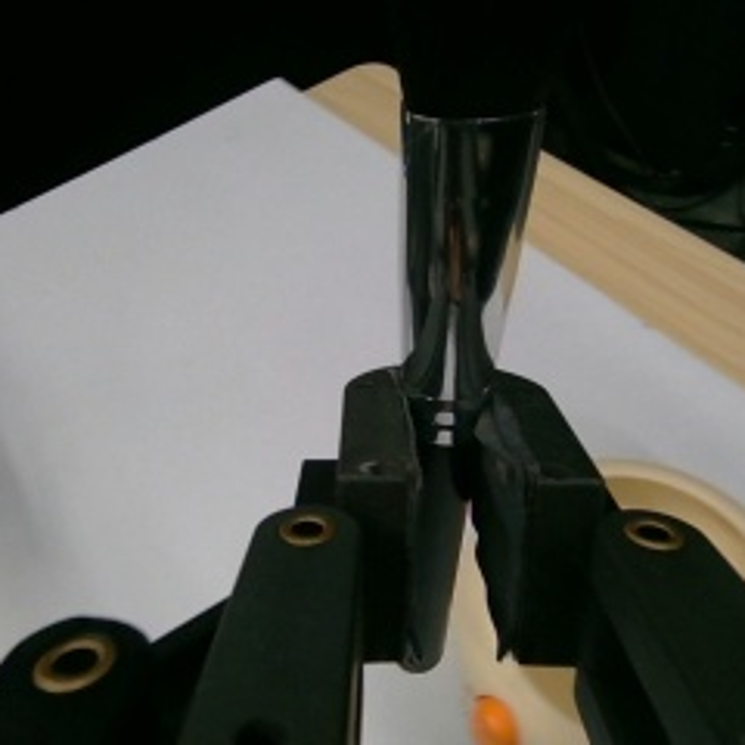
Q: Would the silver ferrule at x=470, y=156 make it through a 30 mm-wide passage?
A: Yes
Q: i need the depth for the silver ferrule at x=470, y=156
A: About 7.1 cm.
